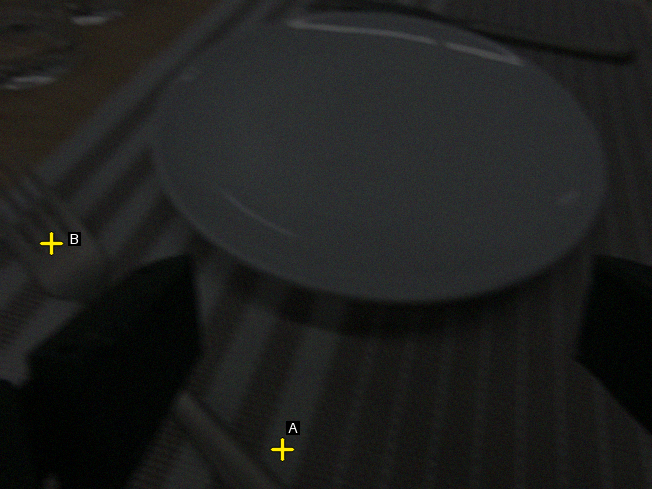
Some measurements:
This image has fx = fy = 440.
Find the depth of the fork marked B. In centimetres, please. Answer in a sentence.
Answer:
The fork marked B sits about 18.1 centimetres away.
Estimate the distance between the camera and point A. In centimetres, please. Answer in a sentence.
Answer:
It's 13.0 centimetres away.
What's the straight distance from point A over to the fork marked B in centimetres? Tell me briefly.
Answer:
roughly 12.4 centimetres
